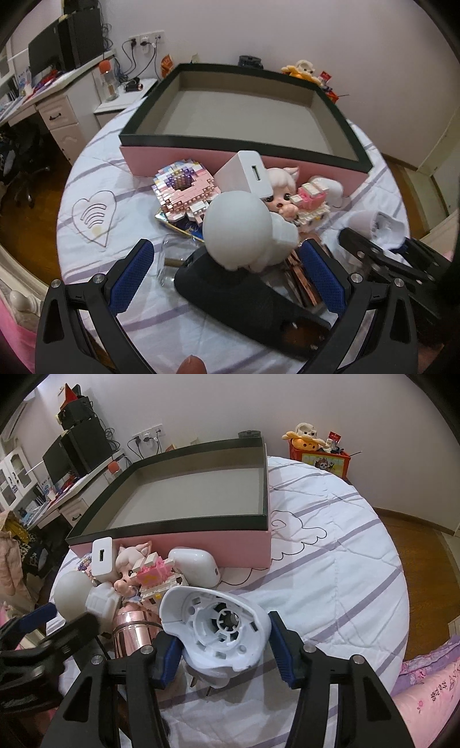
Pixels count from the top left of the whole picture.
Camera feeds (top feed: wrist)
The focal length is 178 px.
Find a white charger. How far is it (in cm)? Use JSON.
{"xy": [247, 175], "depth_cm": 13.2}
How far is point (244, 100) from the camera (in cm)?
29.6
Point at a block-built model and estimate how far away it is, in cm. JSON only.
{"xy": [184, 192], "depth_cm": 14.2}
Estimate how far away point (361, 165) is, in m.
0.156
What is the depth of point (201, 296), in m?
0.100
